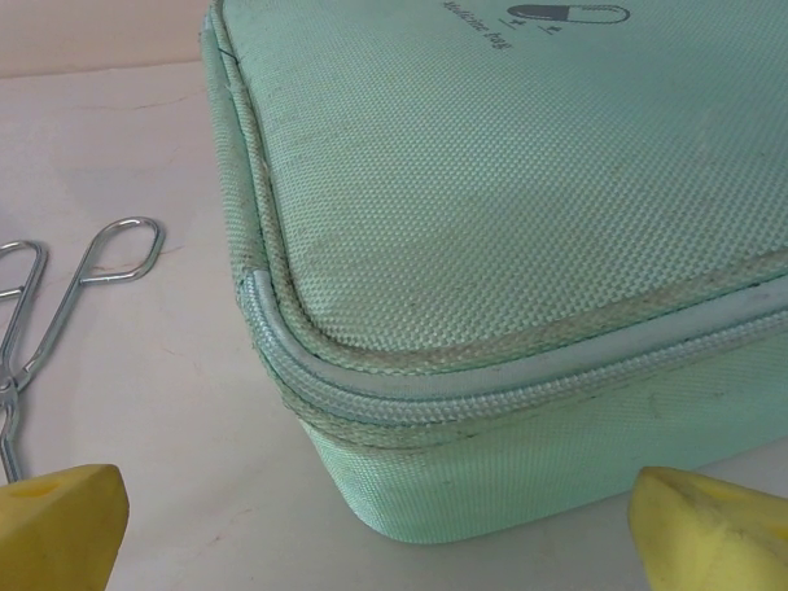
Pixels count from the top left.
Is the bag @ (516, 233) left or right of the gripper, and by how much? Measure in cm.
2.8 cm to the right
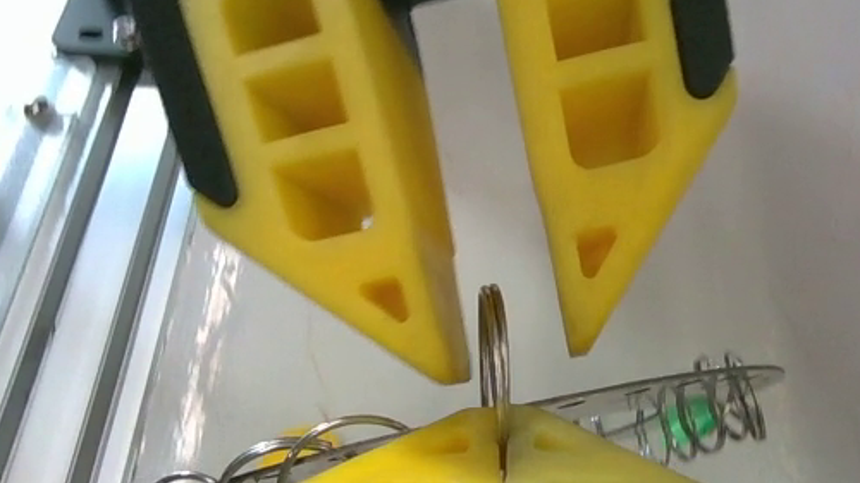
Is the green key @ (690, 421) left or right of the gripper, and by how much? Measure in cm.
7.3 cm to the right
